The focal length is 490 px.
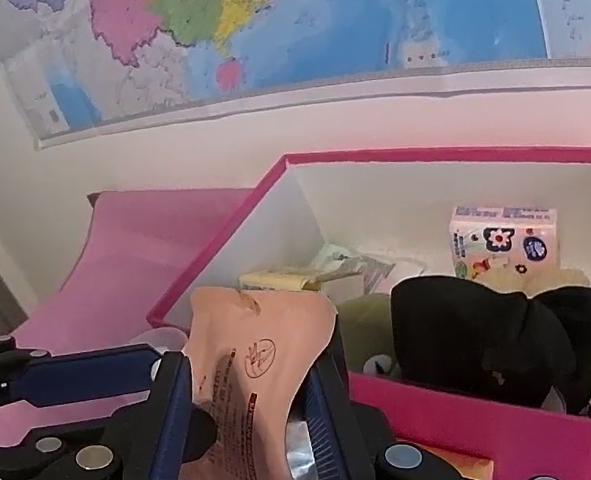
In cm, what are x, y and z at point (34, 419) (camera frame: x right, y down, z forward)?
(-22.8, 16.1, 36.5)

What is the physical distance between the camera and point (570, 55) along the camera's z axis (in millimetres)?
251

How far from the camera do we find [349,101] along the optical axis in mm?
373

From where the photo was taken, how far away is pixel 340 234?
1.328ft

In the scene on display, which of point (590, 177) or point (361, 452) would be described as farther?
point (590, 177)

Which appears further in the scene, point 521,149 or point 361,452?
point 521,149

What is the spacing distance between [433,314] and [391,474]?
11.8 centimetres

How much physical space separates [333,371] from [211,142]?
0.42m

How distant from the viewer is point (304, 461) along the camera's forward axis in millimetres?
113

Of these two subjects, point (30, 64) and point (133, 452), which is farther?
point (30, 64)

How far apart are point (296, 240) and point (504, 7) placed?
0.777 ft

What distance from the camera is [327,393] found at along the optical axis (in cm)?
10.0

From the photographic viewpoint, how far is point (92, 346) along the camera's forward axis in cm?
43.5

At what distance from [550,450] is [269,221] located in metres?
0.26

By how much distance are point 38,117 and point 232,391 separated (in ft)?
2.41

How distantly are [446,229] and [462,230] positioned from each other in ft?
0.12

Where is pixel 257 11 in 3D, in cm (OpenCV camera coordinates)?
(-2.8, -18.4, 36.0)

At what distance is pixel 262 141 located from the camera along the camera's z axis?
45.3 cm

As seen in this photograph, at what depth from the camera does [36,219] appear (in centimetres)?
97.5

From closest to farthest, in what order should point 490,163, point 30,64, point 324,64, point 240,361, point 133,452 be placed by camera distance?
1. point 133,452
2. point 240,361
3. point 490,163
4. point 324,64
5. point 30,64

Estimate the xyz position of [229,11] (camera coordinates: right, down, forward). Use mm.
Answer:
(-53, -193, 374)

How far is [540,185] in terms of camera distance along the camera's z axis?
27.7 cm

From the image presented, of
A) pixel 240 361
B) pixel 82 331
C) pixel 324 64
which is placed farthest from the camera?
pixel 82 331
